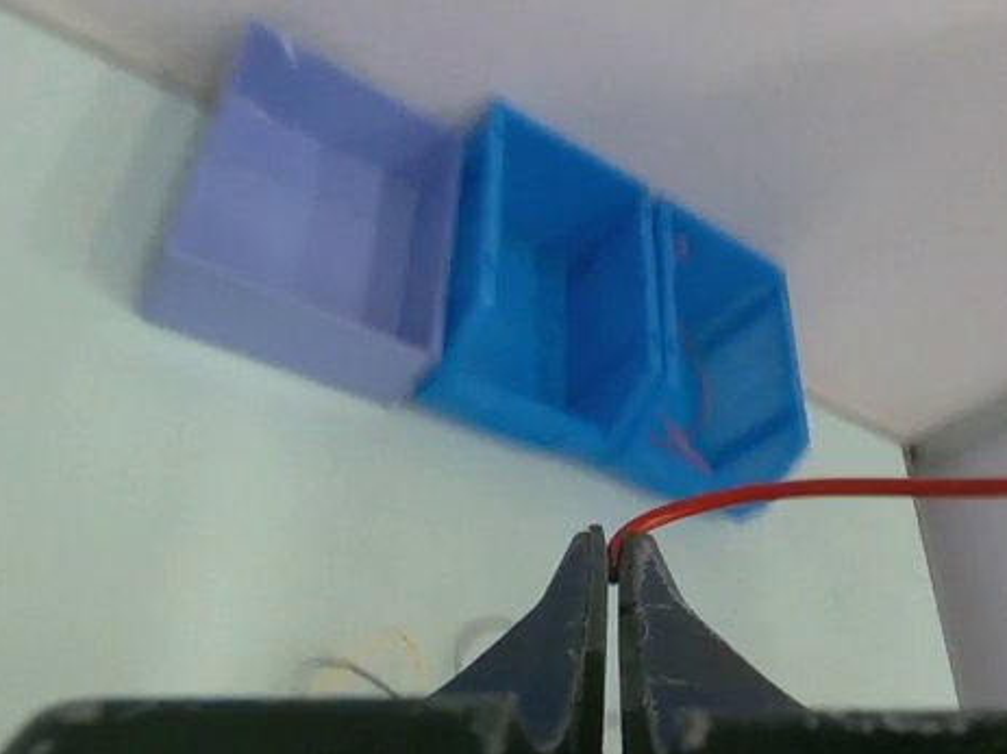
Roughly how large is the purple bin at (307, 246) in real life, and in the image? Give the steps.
Actual size ≈ 18.5 cm
Edge pixels: (196, 169), (449, 264)
Size in the image = sqrt((449 - 196)^2 + (264 - 169)^2) = 270 px
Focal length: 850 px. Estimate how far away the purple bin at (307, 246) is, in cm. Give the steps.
Distance = focal length * actual size / size in the image = 850 * 18.5 / 270 = 58.2 cm
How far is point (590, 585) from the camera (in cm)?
11.9
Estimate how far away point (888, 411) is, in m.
1.03
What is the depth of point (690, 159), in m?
0.70
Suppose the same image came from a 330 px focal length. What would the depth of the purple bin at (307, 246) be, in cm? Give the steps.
Distance = focal length * actual size / size in the image = 330 * 18.5 / 270 = 22.6 cm
